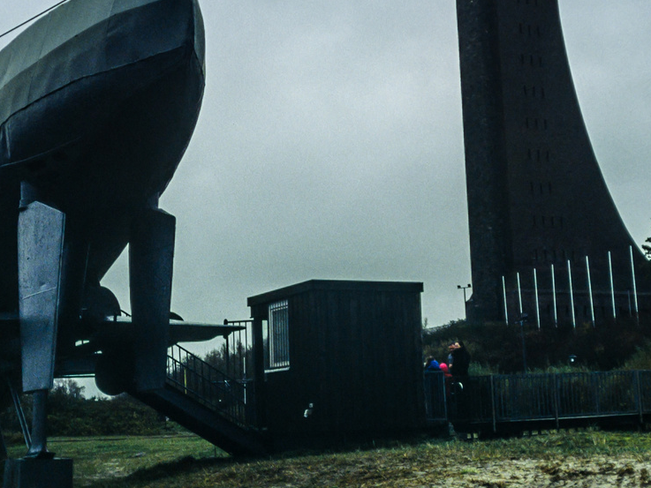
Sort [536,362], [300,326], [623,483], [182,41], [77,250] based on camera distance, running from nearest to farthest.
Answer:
[623,483] < [182,41] < [77,250] < [300,326] < [536,362]

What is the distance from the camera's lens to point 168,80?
41.9 feet

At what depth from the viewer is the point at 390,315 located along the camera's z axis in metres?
20.6

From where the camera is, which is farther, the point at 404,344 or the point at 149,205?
the point at 404,344

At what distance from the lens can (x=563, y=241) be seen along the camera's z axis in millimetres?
65179

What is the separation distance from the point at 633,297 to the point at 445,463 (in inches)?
1996

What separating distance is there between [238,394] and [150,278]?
6439 millimetres

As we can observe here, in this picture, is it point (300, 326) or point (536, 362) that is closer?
point (300, 326)

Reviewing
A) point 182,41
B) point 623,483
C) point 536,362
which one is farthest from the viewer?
point 536,362

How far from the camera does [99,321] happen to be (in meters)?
15.8

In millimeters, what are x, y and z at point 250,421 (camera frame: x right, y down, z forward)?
(-1578, 3711, 21141)

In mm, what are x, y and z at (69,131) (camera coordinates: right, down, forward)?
(-3446, -1526, 13325)

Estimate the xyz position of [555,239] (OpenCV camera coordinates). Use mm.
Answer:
(14971, -319, 64802)

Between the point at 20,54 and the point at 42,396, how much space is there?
5012mm

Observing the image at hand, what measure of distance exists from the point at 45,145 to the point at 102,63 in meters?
1.58

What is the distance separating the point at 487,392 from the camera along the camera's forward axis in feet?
68.0

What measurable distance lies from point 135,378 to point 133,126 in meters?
4.51

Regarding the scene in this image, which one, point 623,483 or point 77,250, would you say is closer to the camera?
point 623,483

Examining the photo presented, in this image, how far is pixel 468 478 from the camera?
1179 cm

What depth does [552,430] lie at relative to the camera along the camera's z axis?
2065 centimetres

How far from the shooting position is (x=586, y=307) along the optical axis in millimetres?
64985

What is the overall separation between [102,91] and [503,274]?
5406cm

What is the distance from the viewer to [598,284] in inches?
2589
